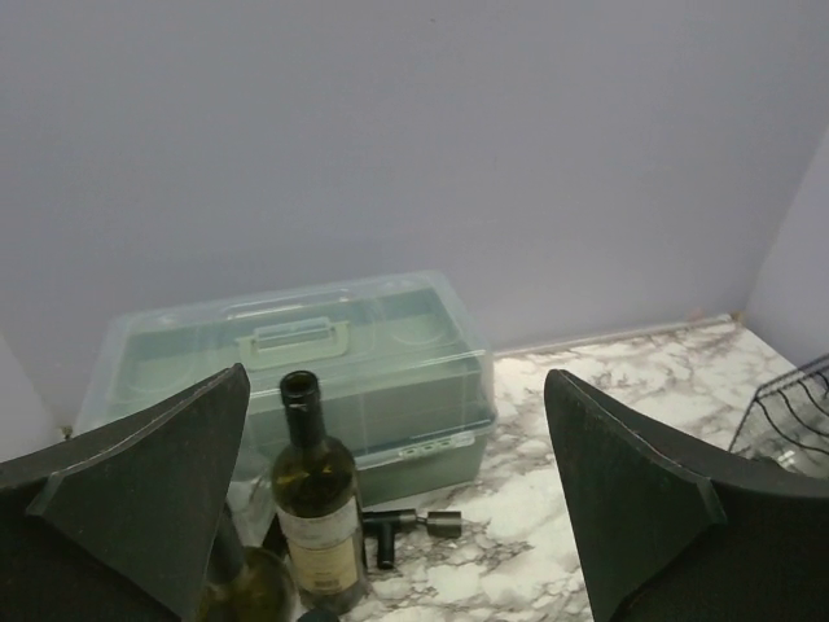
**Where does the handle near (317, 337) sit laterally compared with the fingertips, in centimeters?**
Left by 10.2cm

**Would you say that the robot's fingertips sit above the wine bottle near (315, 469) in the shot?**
Yes

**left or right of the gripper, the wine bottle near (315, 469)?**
Left

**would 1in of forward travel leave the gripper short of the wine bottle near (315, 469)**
Yes

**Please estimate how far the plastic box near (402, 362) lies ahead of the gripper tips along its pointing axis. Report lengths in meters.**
Around 0.216m

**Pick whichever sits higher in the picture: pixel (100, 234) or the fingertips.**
Pixel (100, 234)

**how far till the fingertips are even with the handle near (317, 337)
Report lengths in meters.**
Around 0.254m

